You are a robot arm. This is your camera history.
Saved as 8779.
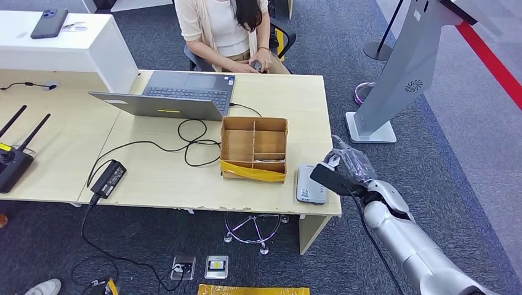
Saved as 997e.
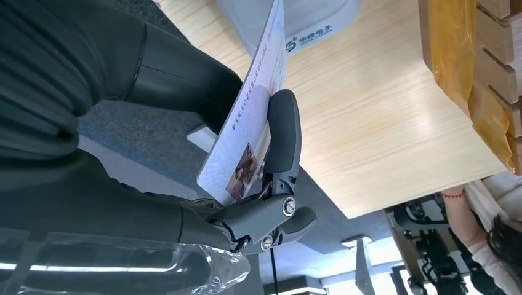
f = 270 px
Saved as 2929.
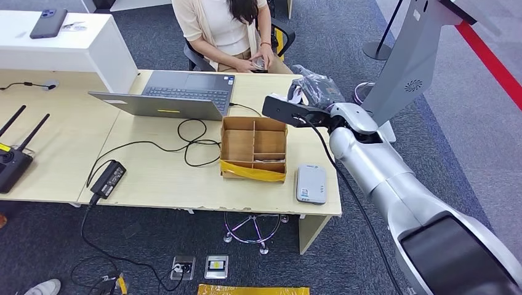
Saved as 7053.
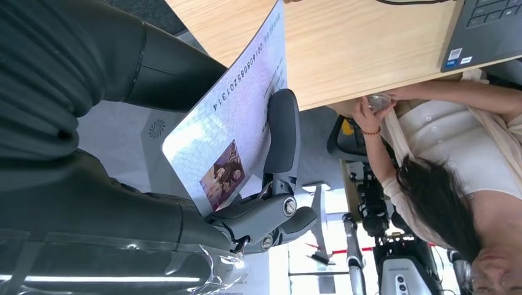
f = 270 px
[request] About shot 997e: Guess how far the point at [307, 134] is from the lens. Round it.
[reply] 33 cm.
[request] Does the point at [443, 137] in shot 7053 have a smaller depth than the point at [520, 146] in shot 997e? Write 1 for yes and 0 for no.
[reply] 0
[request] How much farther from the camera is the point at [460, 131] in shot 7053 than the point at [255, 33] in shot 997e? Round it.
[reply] 55 cm.
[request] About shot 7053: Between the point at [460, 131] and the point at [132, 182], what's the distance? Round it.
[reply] 338 cm.
